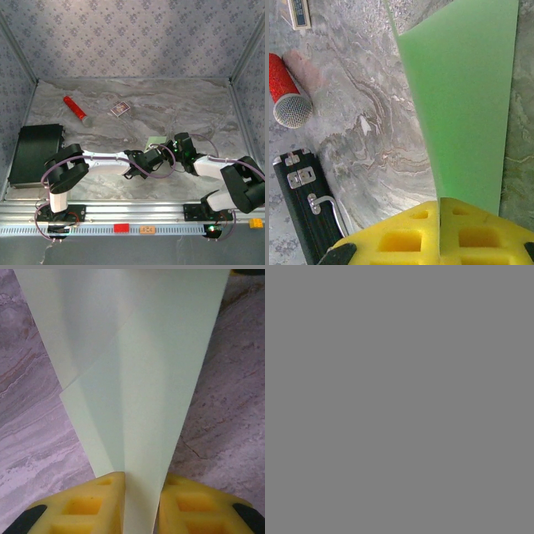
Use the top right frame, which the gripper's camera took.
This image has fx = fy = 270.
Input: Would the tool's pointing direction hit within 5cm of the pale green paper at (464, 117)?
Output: Yes.
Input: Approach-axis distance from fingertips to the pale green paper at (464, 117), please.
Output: 42mm.
